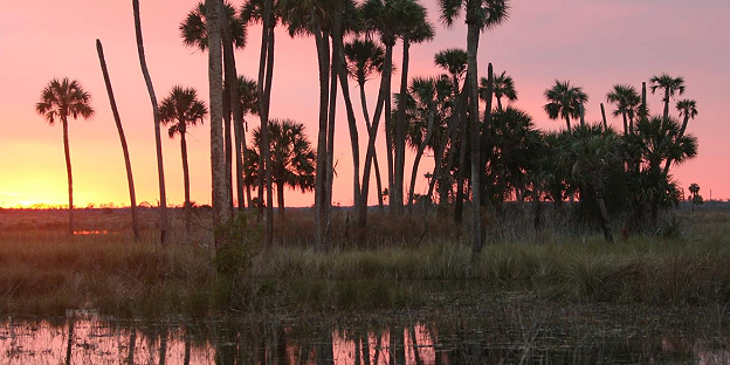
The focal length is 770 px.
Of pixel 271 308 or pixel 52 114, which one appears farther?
pixel 52 114

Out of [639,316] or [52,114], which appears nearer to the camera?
[639,316]

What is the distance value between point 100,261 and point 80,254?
1.17m

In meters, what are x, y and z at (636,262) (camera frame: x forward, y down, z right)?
(18.13, 1.87, 6.36)

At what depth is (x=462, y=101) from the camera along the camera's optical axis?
3734cm

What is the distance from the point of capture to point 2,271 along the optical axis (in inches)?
786

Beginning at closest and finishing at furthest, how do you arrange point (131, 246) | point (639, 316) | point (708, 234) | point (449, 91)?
point (639, 316)
point (131, 246)
point (708, 234)
point (449, 91)

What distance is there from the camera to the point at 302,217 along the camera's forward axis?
148 ft

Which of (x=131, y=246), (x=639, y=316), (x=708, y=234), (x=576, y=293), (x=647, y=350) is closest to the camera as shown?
(x=647, y=350)

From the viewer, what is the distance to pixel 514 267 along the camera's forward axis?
23.7 m

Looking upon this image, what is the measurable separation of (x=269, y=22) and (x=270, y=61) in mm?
1672

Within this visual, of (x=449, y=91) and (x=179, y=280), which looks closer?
(x=179, y=280)

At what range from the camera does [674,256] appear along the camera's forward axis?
17684 millimetres

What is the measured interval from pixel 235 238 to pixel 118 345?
15.5 feet

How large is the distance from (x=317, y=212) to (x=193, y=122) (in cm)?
1794

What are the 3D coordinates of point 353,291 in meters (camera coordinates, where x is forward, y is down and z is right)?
(16.51, 2.34, -0.24)

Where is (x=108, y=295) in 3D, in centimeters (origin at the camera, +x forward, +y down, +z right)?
(1647, 241, -550)

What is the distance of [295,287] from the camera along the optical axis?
16.9m

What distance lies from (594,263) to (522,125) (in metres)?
27.6

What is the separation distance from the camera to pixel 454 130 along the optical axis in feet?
149

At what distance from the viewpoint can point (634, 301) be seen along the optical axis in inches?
649

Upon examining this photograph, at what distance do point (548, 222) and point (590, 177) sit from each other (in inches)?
126

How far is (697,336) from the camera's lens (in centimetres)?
1215
